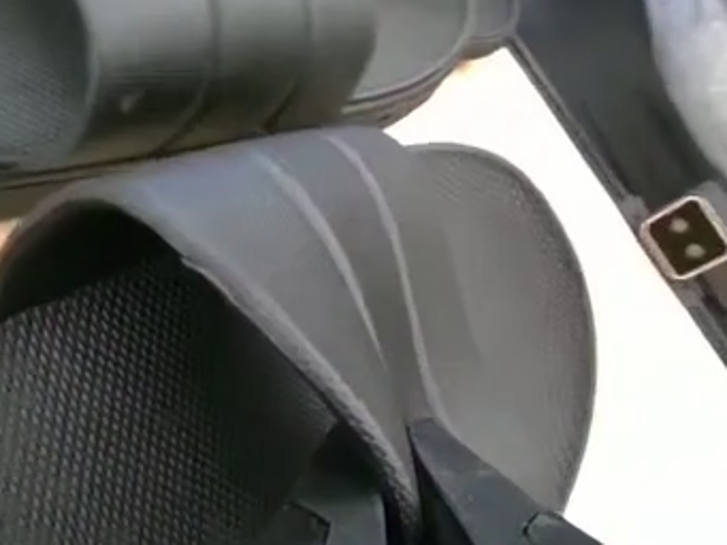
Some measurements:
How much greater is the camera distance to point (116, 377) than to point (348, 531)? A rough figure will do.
approximately 7 cm
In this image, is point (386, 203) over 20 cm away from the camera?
nope
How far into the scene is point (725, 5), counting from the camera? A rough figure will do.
approximately 74 cm
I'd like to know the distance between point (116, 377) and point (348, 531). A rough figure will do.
approximately 9 cm
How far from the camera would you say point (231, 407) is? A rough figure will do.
approximately 14 cm
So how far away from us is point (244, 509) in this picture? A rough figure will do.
approximately 14 cm
